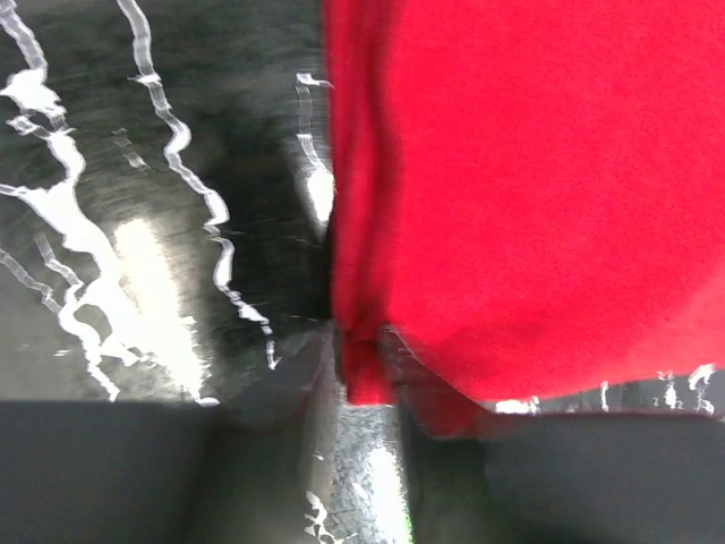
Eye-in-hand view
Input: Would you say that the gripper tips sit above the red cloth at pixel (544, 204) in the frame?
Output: no
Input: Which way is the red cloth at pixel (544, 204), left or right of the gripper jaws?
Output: right
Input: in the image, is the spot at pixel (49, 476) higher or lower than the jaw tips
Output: lower
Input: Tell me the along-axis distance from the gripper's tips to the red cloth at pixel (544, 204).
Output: around 32 mm
